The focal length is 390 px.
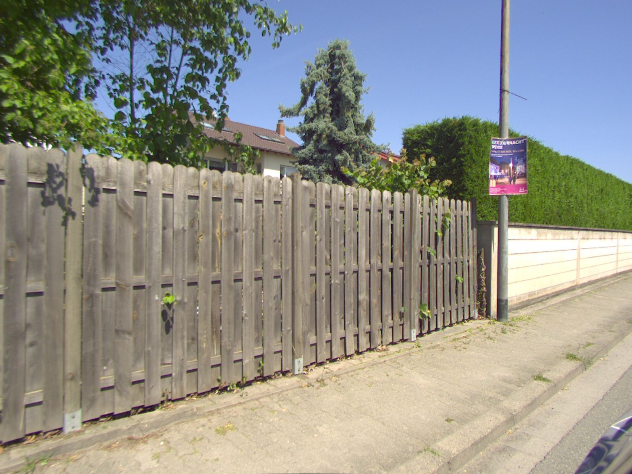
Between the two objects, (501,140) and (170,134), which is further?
(501,140)

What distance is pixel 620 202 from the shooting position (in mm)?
16501

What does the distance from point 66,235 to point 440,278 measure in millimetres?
4601

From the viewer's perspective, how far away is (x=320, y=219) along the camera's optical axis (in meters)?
4.07

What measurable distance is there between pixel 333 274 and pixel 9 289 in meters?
2.73

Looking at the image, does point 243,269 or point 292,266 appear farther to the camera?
point 292,266

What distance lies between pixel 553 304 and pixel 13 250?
8432 millimetres

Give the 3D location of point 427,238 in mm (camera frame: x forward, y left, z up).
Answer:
(5319, -1509, -18)

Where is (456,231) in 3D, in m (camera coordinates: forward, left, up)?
(5.94, -2.10, 0.08)

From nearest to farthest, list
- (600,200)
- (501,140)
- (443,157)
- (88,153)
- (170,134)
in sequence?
(88,153) < (170,134) < (501,140) < (443,157) < (600,200)

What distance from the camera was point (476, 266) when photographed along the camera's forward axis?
6385mm

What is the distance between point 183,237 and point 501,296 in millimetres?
5087

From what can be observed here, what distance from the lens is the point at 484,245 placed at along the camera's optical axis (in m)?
6.58

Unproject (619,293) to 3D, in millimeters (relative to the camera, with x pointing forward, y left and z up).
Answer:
(9436, -7170, -1284)

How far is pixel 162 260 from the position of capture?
3042 mm

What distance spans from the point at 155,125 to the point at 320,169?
65.2ft

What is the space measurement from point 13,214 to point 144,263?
0.87 metres

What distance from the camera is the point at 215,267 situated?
11.0 feet

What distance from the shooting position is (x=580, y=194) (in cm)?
1248

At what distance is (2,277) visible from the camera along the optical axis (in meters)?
2.40

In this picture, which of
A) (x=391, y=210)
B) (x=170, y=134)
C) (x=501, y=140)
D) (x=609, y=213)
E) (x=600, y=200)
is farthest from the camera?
(x=609, y=213)

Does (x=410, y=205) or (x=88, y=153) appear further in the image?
(x=410, y=205)

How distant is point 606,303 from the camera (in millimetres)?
8070
